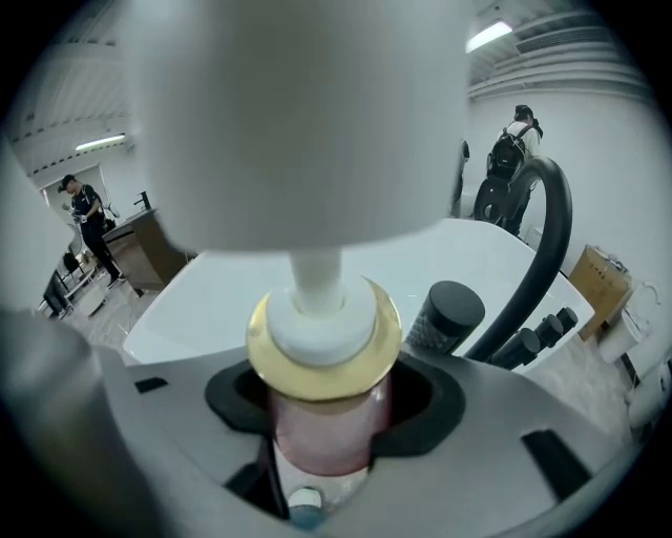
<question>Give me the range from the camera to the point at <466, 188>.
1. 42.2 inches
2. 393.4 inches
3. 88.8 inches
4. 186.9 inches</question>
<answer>3</answer>
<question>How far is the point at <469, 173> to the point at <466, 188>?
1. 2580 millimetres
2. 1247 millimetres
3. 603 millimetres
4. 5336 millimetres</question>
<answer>3</answer>
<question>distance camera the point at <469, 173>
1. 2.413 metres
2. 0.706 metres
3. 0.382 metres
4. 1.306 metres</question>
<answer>1</answer>
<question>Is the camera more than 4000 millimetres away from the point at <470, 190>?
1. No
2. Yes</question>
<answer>1</answer>
